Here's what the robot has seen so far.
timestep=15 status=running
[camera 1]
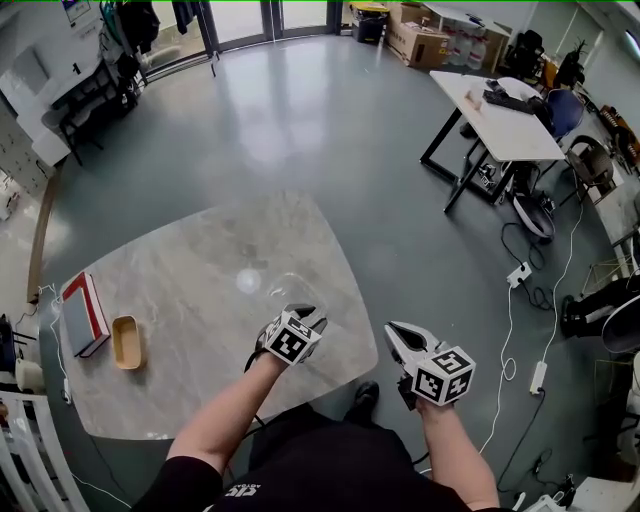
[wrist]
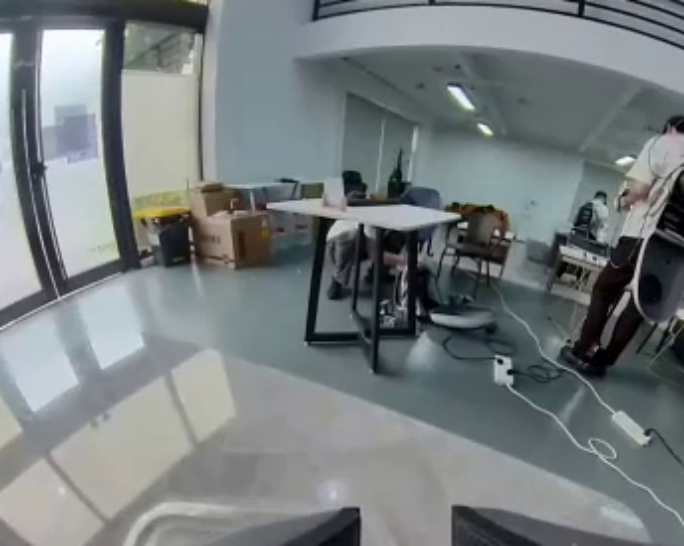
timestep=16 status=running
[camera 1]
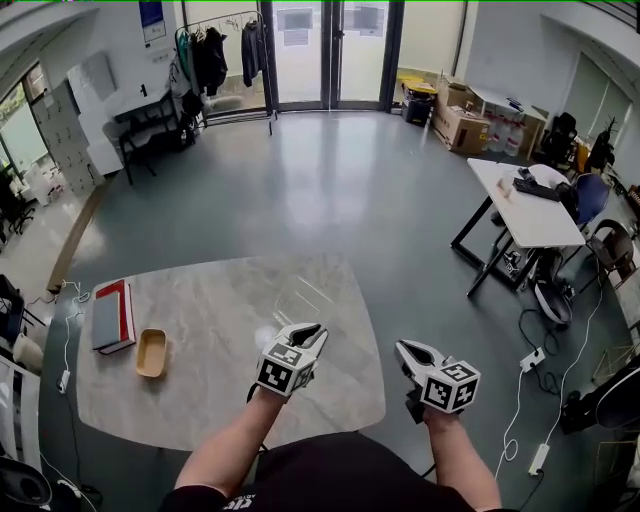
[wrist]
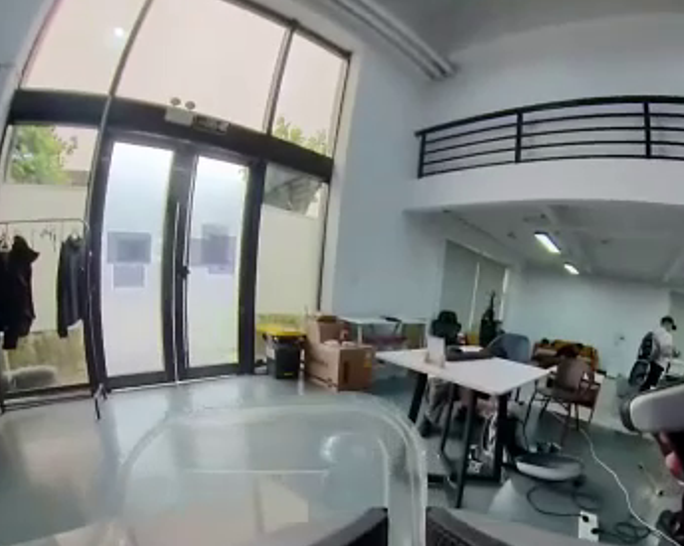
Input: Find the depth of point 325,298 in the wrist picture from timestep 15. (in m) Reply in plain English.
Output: I'd say 2.31m.
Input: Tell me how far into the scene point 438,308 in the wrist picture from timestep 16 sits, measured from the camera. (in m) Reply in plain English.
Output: It's 4.99m away.
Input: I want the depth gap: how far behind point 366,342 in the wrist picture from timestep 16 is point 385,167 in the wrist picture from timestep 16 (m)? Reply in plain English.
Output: About 0.71m.
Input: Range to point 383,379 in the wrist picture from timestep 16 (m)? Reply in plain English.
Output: 3.42m, roughly.
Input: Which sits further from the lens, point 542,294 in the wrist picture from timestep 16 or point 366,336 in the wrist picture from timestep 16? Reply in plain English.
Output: The farther one is point 542,294 in the wrist picture from timestep 16.
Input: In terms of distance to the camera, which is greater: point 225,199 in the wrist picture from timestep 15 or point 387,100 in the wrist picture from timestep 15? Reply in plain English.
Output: Point 387,100 in the wrist picture from timestep 15, I'd say.
